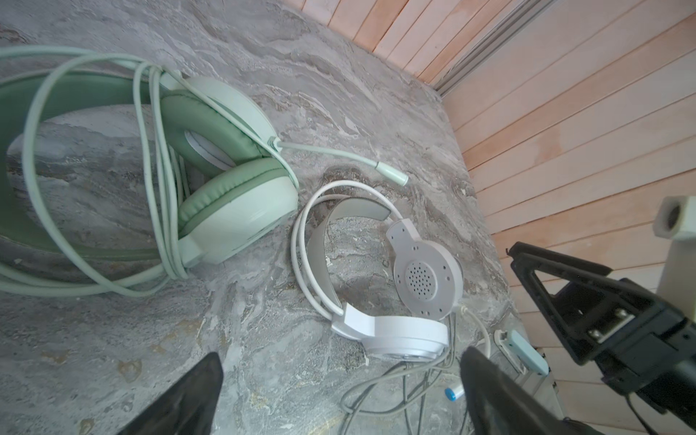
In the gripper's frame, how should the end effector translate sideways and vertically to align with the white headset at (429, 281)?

11.6 cm to the right, then 11.5 cm down.

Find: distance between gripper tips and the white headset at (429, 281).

24.8 cm.

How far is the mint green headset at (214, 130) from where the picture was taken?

18.6 cm.

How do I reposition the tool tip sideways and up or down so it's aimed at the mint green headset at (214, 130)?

9.4 cm to the left, then 6.4 cm up.

